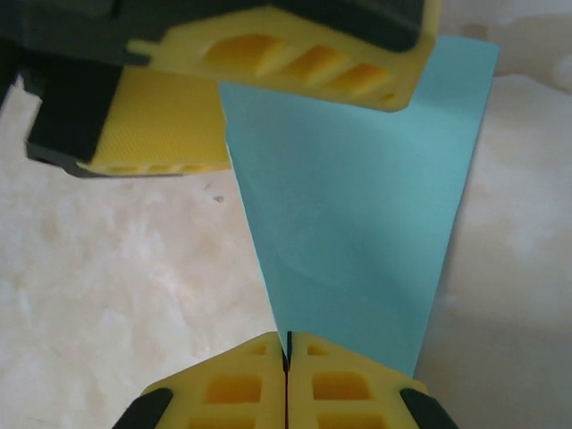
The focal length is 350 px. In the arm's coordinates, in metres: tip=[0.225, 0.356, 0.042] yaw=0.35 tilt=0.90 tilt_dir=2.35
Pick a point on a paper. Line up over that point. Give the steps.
Paper: at (352, 189)
Where the gripper would land: (332, 349)
Error right in the image ≈ 0.015 m
Error up in the image ≈ 0.051 m
Image right, in the arm's axes = (cos(yaw), sin(yaw)) = (cos(0.35), sin(0.35)) = (0.939, 0.343)
Image up, in the arm's axes = (-sin(yaw), cos(yaw)) = (-0.343, 0.939)
Move = error right * image right + error up * image up = 0.015 * (0.939, 0.343) + 0.051 * (-0.343, 0.939) = (-0.003, 0.053) m
New position = tip + move = (0.225, 0.356) + (-0.003, 0.053) = (0.222, 0.409) m
Distance to move = sqrt((-0.003)^2 + 0.053^2) = 0.053 m
Already lined up (within 0.02 m)? 0.053 >= 0.02, so no
